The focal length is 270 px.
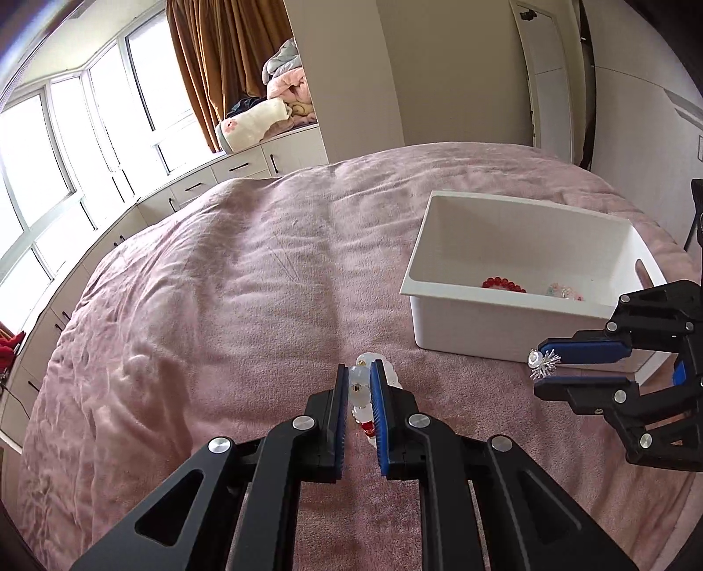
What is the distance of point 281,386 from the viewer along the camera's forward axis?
24.4 centimetres

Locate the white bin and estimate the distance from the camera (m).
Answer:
[439, 325], 0.231 m

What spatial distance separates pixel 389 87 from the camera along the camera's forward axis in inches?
35.95

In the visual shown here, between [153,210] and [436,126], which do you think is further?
[153,210]

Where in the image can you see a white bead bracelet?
[361, 386]

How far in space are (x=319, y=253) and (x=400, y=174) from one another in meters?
0.319

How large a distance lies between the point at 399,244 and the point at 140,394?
0.412m

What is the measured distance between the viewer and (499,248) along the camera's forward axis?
311 mm

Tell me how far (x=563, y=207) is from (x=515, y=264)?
107 millimetres

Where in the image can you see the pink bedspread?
(219, 307)

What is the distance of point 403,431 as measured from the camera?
78mm

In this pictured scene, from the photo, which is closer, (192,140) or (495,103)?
(495,103)

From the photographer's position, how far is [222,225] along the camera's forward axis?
488mm

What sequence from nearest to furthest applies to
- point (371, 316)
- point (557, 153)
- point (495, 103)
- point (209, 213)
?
1. point (371, 316)
2. point (209, 213)
3. point (495, 103)
4. point (557, 153)

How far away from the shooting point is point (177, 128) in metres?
1.533

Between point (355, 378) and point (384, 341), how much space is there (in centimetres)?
15.7

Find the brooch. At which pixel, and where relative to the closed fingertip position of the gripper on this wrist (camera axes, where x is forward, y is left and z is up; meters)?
(544, 364), offset (-0.014, -0.102, 0.002)

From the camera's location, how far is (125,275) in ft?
1.804

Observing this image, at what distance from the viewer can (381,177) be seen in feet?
1.880

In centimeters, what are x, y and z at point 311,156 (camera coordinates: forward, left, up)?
(139.8, 25.0, 85.9)

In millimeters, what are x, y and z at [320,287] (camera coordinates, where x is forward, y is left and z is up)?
(348, 44, 21)
